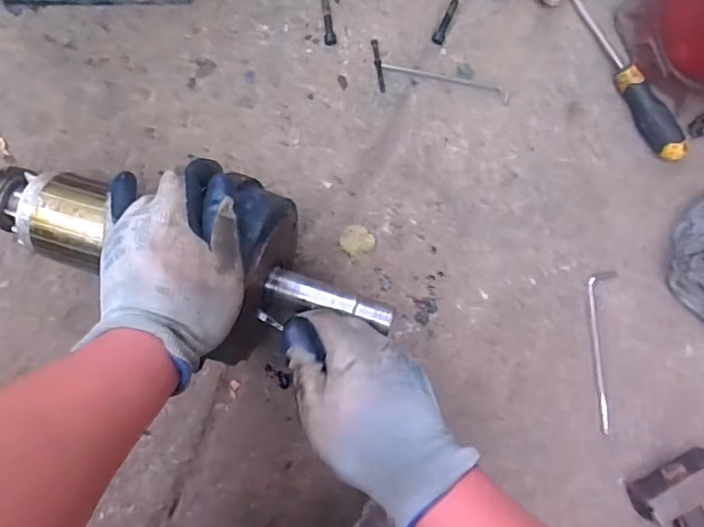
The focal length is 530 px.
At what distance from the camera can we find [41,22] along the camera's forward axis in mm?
513

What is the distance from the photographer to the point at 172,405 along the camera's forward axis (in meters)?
0.535

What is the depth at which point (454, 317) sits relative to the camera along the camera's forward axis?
0.588 metres

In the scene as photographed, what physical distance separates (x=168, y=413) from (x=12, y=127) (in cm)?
32.3

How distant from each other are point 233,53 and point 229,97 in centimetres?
4.7

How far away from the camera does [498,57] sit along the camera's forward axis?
1.902 feet

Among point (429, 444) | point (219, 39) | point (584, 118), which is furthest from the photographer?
point (584, 118)

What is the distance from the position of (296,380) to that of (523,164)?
36.9 centimetres

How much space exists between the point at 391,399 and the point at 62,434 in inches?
7.79

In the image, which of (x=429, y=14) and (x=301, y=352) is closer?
(x=301, y=352)

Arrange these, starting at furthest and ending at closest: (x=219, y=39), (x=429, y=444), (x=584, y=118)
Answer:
(x=584, y=118), (x=219, y=39), (x=429, y=444)

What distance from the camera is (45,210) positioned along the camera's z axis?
435mm

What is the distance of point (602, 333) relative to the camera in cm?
62.4

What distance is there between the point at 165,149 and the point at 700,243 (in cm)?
59.4

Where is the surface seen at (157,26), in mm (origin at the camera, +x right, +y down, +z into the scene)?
(-192, -235, 520)

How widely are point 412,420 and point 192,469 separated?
316 millimetres

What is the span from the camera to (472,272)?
0.591 metres

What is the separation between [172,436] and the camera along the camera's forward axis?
1.773 ft

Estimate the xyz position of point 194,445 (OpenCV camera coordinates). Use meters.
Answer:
(-0.167, 0.193, 0.551)

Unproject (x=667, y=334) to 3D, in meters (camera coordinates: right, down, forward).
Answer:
(0.374, 0.085, 0.646)

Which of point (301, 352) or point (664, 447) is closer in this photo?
point (301, 352)

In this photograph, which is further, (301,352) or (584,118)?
(584,118)

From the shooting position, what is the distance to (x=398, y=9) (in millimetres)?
561
